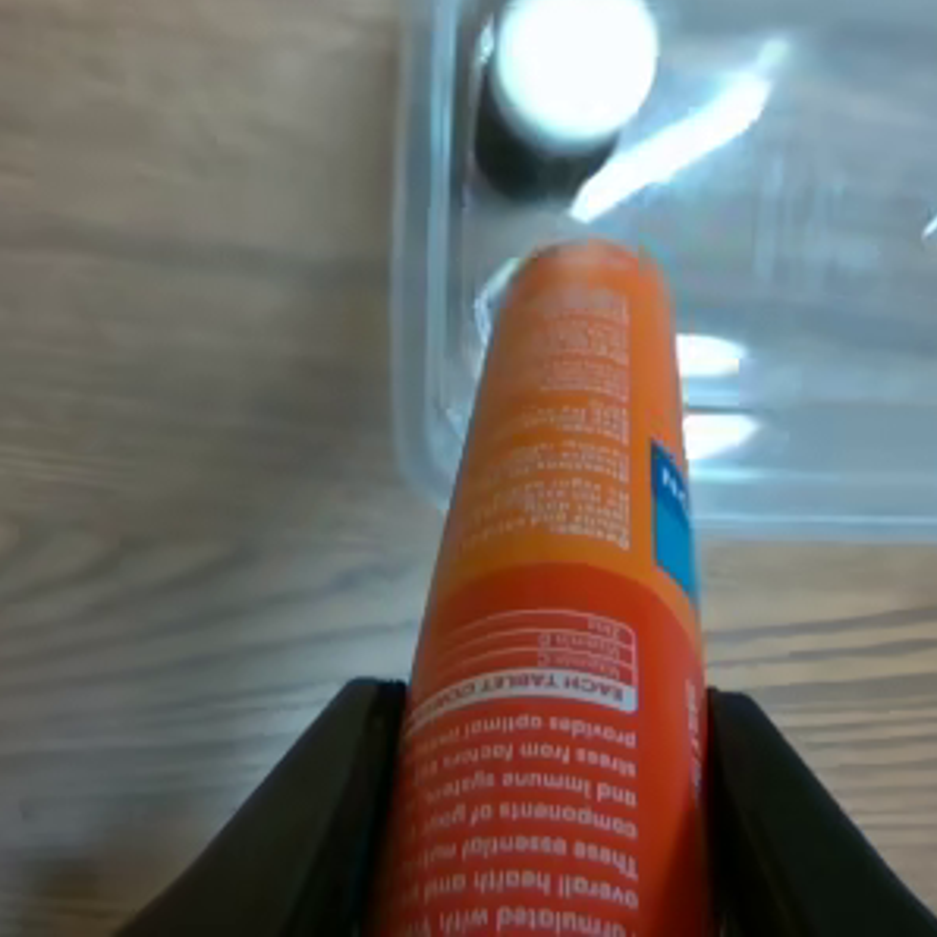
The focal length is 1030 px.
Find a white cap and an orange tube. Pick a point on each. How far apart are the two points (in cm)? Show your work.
White cap: at (576, 26), depth ~ 17.8 cm
Orange tube: at (548, 812), depth ~ 7.1 cm
Offset in the image plane ~ 9.1 cm
Depth offset = 17.8 - 7.1 = 10.7 cm
Distance = sqrt(offset in the image plane**2 + depth offset**2) = sqrt(9.1**2 + 10.7**2) = 14.0 cm
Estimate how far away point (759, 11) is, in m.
0.293
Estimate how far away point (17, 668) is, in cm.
30.7
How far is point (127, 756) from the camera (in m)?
0.314
